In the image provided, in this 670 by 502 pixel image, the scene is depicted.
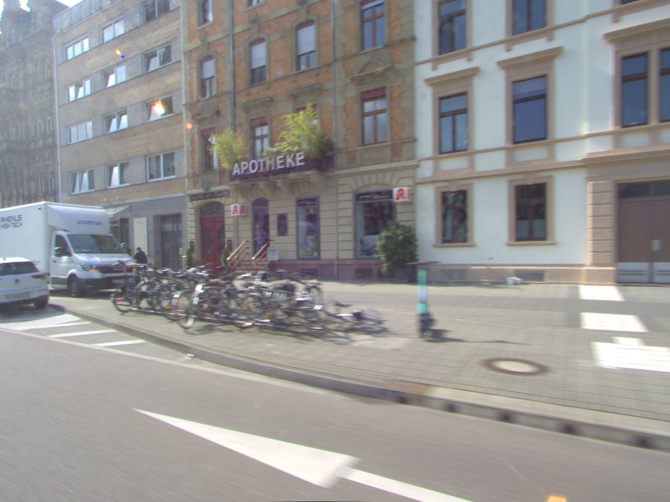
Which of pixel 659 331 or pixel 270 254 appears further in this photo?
pixel 270 254

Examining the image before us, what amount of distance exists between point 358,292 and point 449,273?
3.91 metres

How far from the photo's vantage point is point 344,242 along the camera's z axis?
17.6m

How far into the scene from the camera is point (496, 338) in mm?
6924

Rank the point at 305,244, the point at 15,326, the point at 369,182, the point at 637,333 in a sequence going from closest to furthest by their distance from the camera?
the point at 637,333
the point at 15,326
the point at 369,182
the point at 305,244

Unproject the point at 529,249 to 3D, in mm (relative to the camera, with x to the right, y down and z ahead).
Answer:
(6684, -63, 14454)

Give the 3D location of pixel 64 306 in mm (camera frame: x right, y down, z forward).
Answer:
(-7449, 1451, 10993)

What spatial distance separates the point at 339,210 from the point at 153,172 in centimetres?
1313

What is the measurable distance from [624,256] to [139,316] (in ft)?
46.7

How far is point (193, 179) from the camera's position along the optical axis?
22142mm

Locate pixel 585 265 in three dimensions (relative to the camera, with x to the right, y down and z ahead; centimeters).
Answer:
(799, 45, 1350)

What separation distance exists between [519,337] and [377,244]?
883cm

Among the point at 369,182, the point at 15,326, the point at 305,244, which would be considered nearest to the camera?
the point at 15,326

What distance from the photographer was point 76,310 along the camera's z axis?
33.5ft

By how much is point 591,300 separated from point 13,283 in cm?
1554

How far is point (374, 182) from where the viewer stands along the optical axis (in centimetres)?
1703

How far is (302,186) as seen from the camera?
1845cm

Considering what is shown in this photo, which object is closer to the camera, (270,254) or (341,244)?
(341,244)

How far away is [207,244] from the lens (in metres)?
22.3

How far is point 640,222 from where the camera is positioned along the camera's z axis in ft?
43.0

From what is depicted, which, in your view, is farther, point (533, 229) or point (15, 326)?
point (533, 229)

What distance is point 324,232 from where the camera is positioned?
18.2m

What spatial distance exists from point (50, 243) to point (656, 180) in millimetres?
20152
